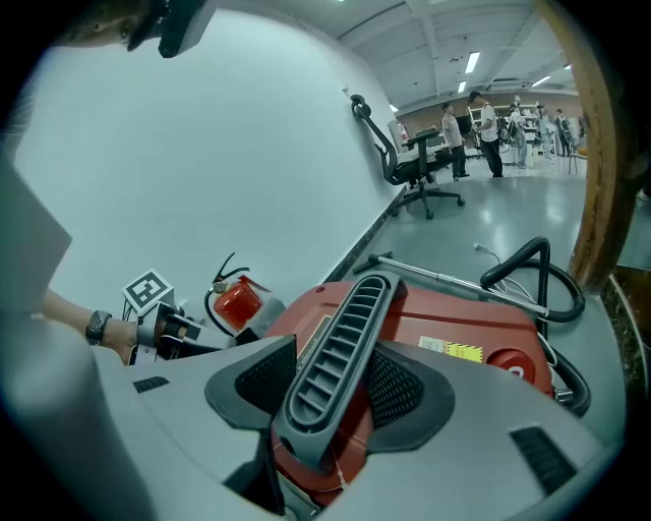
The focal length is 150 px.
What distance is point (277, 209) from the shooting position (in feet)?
2.02

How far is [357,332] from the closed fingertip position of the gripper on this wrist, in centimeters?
3.6

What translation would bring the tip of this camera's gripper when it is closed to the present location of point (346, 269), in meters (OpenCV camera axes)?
(0.123, -0.009, 0.834)

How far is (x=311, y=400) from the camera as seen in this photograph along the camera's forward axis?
63mm

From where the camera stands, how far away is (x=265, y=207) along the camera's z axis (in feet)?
1.89

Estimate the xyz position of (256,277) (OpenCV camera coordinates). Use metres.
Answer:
(-0.273, 0.059, 0.560)

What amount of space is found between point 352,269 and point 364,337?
34.85 inches

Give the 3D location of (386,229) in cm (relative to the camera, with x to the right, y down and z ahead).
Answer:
(50.1, -28.0, 125.6)

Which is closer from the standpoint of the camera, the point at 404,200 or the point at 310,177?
the point at 310,177

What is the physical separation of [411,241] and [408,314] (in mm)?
997

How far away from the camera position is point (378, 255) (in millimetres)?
822

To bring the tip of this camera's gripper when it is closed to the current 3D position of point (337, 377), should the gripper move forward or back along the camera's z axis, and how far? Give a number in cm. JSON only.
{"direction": "back", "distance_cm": 3.8}

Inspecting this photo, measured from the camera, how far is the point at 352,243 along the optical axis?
1.01 m

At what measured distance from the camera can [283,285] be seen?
0.65 m

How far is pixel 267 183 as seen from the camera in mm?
572

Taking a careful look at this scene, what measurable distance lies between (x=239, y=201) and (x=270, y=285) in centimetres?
34.4

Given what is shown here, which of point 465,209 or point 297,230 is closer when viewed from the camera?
point 297,230

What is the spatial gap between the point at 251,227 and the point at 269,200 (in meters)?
0.14

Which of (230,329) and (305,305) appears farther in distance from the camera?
(230,329)

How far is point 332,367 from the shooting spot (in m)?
0.08

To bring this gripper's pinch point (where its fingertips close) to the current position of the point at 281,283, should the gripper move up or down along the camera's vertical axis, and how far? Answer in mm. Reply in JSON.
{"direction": "down", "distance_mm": 39}

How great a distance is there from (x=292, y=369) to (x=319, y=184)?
0.85 m

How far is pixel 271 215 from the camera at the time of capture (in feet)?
1.96

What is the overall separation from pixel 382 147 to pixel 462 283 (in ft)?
4.95

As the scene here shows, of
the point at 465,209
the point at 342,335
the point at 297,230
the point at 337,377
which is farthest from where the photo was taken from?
the point at 465,209

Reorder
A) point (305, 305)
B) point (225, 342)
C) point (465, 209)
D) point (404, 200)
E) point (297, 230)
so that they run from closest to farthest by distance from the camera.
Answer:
point (305, 305) < point (225, 342) < point (297, 230) < point (465, 209) < point (404, 200)

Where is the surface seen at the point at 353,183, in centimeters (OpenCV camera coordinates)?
(18.4, -55.7, 101.3)
